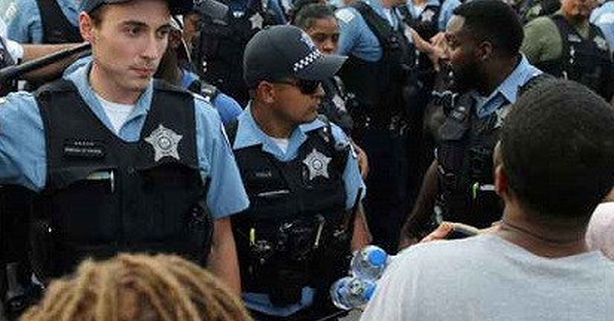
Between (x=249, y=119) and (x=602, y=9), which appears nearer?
(x=249, y=119)

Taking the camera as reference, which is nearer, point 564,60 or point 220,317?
point 220,317

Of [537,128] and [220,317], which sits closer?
[220,317]

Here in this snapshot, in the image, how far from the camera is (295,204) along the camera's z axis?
2889 millimetres

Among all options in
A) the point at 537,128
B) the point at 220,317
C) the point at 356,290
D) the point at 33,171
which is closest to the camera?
the point at 220,317

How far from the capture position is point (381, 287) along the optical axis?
1.60m

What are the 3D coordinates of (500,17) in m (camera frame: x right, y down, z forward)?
(0.84, -0.62, 3.72)

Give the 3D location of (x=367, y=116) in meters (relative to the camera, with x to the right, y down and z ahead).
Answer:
(0.39, -0.28, 5.53)

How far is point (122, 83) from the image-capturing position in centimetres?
238

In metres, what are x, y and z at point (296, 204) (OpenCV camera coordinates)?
(-0.04, 0.15, 2.89)

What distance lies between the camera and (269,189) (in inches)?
114

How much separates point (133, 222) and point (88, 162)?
198mm

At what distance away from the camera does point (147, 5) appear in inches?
95.3

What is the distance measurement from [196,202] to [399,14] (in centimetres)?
464

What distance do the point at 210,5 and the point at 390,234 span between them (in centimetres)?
200

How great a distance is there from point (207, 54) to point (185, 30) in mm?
1593

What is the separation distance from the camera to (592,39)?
19.0ft

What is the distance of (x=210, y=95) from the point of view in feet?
11.7

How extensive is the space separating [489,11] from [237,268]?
5.85 feet

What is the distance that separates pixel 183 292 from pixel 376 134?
4.55 metres

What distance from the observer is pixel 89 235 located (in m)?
2.30

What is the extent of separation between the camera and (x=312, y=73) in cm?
308

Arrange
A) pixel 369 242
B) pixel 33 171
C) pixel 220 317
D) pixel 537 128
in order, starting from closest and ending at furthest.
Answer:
pixel 220 317 → pixel 537 128 → pixel 33 171 → pixel 369 242
